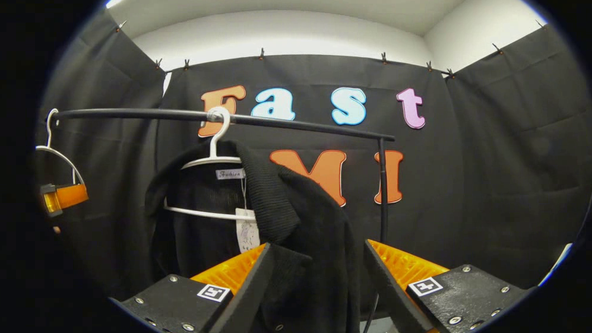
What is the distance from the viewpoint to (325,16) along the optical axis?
69.15 inches

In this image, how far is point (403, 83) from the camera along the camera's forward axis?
1017mm

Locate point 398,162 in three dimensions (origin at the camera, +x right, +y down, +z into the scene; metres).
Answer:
(0.571, -0.020, 0.957)

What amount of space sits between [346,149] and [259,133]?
474 mm

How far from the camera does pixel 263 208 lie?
221 mm

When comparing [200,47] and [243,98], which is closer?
[243,98]

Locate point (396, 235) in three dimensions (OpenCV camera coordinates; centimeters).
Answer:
(56.0, 45.6, 90.4)

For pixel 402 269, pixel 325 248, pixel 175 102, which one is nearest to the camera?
pixel 402 269

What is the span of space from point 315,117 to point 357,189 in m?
0.497

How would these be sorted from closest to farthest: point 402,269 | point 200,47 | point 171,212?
point 402,269
point 171,212
point 200,47

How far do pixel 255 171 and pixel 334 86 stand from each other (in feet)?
3.289

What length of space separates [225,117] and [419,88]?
1.305 meters

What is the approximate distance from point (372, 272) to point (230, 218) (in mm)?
249

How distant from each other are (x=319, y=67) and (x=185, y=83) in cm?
93.7

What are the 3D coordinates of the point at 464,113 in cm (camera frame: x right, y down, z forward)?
(121.2, -42.1, 91.6)

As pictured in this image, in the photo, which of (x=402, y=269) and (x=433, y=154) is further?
(x=433, y=154)

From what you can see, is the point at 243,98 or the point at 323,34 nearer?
the point at 243,98

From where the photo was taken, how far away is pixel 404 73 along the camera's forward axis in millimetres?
1029

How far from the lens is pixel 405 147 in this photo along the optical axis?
0.964m

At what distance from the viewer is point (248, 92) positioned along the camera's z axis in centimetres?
104.7

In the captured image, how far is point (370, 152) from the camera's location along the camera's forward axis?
968 millimetres

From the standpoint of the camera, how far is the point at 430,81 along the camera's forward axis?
101.2cm

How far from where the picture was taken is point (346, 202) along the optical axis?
0.945 m
